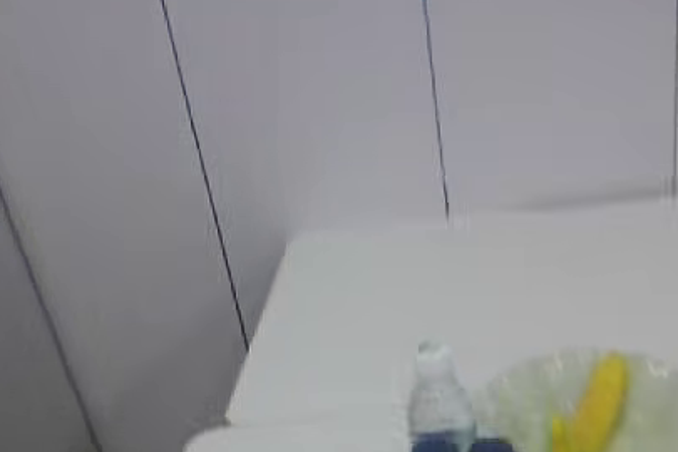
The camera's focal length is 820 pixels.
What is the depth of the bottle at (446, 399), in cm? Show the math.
Physical span ≈ 4.7 cm
Edge pixels: (410, 399), (467, 399)
Apparent span = 467 − 410 = 57 px
Distance from the camera = focal length × physical span / apparent span = 820 × 4.7 / 57 = 67.6 cm
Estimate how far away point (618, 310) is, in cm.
106.2
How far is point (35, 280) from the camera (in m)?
1.47
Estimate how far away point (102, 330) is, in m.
1.52
